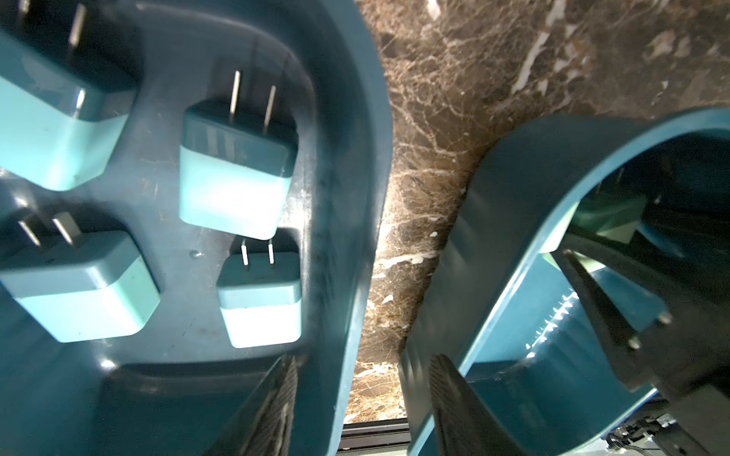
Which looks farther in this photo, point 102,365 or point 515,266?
point 102,365

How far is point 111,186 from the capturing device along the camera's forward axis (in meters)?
0.120

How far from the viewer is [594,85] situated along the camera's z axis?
13.4 cm

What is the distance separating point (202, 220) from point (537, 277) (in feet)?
0.735

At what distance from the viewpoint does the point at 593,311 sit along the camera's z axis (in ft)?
0.428

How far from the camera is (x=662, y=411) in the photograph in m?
0.354

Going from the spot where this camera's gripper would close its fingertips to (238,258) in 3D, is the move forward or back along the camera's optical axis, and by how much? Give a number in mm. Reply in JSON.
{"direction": "forward", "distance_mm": 44}

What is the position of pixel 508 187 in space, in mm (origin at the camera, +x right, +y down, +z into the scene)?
(66, -15, 114)

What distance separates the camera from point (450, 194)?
0.498 feet

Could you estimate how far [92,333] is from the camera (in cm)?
12.5

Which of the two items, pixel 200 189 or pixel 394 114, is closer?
pixel 200 189

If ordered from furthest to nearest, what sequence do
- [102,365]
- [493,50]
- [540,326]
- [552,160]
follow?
[540,326]
[102,365]
[493,50]
[552,160]

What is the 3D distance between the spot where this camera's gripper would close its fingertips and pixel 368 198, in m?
0.062

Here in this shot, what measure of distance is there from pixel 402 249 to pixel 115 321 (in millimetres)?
155

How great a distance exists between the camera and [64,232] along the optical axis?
0.111 meters

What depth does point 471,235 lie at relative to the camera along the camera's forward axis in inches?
5.28

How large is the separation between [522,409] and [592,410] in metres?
0.050

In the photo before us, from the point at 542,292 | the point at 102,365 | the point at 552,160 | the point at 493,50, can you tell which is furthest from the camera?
the point at 542,292

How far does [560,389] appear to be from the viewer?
214mm

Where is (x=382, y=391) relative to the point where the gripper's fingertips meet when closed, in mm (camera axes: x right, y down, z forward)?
(21, 100, 147)

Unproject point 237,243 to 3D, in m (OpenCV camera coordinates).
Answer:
(-0.069, 0.011, 0.143)

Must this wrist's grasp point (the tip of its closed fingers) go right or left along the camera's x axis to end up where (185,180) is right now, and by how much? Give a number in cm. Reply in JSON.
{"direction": "left", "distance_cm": 6.7}

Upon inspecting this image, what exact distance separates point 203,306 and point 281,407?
0.111 m

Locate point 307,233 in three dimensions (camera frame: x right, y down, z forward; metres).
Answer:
(-0.030, 0.006, 0.148)

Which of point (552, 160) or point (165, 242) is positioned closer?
point (552, 160)

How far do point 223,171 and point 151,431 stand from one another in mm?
176

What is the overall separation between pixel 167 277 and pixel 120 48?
10.7cm
